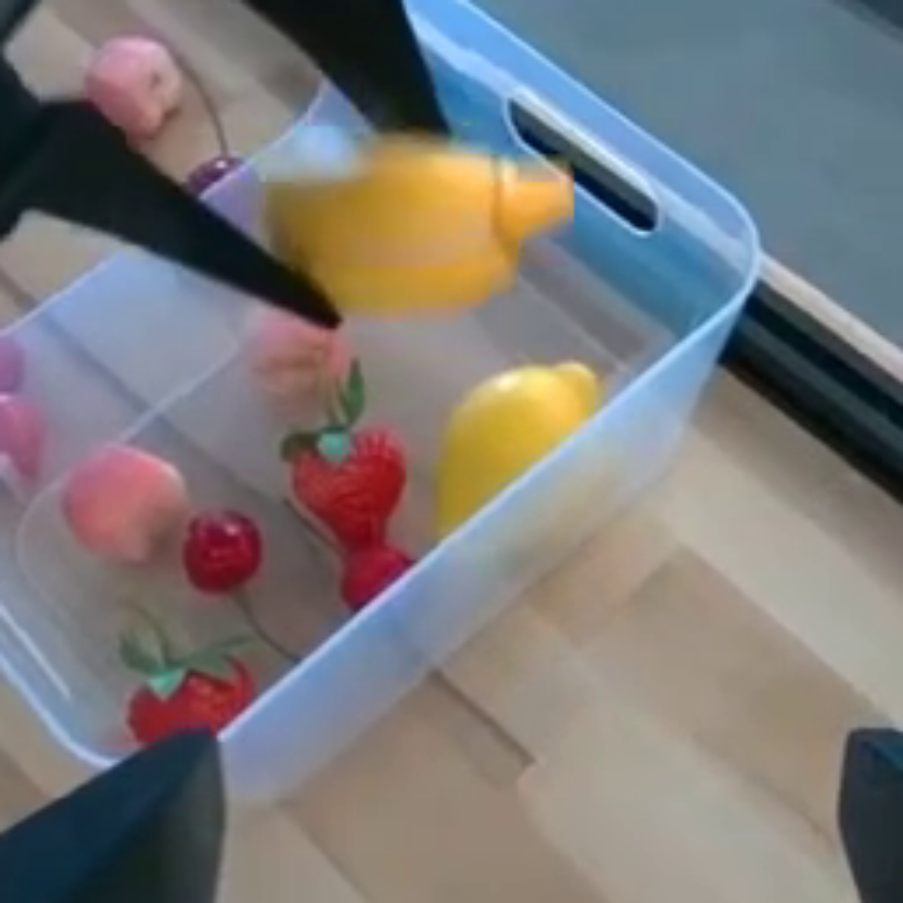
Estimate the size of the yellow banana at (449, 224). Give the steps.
True size ≈ 6.0 cm
Endpoints: (267, 224), (558, 224)
Apparent size = 558 - 267 = 291 px
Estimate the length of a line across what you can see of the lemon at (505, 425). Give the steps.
True size ≈ 4.9 cm
Endpoints: (435, 482), (579, 366)
Apparent size = √((579 - 435)² + (482 - 366)²) = 185 px
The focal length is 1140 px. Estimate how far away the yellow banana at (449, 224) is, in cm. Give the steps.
Depth = focal length · true size / apparent size = 1140 · 6.0 / 291 = 23.5 cm
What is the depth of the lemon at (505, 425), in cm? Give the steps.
Depth = focal length · true size / apparent size = 1140 · 4.9 / 185 = 30.2 cm
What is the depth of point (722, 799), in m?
0.295
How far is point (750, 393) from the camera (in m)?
0.342
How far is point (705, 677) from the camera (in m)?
0.308
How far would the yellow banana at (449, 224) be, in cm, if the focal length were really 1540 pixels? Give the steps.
Depth = focal length · true size / apparent size = 1540 · 6.0 / 291 = 31.8 cm
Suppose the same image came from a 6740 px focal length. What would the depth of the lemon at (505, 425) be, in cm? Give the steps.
Depth = focal length · true size / apparent size = 6740 · 4.9 / 185 = 178.5 cm
